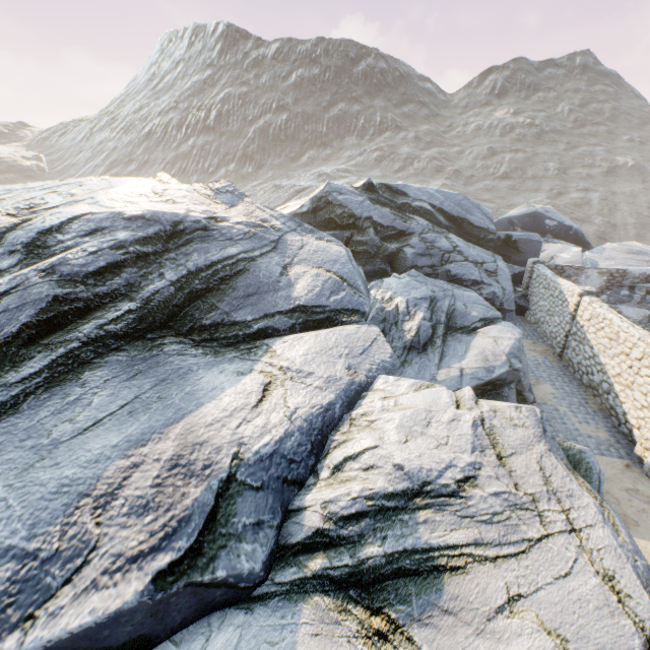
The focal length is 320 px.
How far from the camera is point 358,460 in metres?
5.46

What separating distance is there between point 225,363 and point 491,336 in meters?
9.17

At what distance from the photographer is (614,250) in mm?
23406

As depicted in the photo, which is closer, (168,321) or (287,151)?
(168,321)

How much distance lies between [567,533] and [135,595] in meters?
5.31

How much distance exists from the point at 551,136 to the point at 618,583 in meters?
93.5

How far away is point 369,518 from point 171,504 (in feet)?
9.26

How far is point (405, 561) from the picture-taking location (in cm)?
430

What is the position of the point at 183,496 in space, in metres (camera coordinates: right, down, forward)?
(-2.03, 2.45, 4.65)

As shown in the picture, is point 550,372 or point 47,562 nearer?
point 47,562

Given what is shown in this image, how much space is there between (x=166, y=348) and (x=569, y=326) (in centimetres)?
1559

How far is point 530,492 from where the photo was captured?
4.64 meters

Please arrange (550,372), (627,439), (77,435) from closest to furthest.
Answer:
1. (77,435)
2. (627,439)
3. (550,372)

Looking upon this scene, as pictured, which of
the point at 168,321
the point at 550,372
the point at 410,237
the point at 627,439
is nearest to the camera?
the point at 168,321

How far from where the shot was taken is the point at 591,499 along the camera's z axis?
175 inches

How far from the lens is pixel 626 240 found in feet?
136

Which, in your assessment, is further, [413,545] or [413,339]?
[413,339]

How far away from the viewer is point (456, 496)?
4715 mm

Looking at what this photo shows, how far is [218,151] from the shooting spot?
74875mm

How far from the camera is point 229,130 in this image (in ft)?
254

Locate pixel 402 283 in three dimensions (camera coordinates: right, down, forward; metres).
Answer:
(3.30, -1.75, 13.79)

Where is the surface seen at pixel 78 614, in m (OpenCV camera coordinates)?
(-2.68, 3.15, 3.53)

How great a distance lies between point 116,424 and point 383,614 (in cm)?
519
